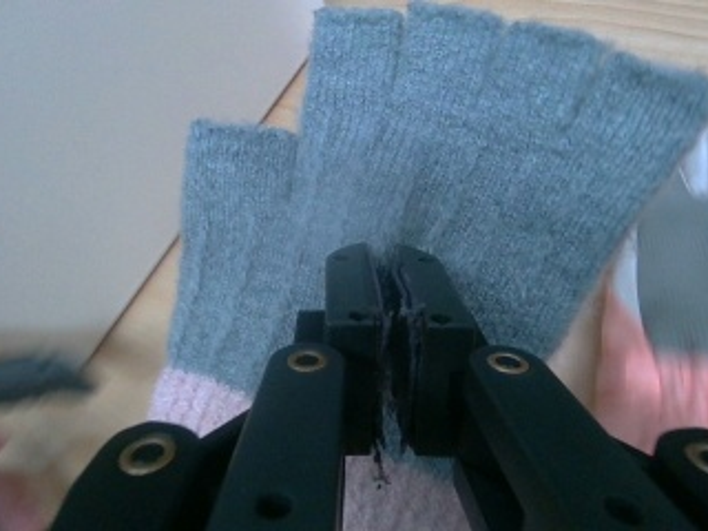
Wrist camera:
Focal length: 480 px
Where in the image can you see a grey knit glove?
(483, 155)
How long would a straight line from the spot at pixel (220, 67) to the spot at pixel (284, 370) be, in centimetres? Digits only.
23.5
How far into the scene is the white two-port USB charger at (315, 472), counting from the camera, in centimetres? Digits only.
not in this picture
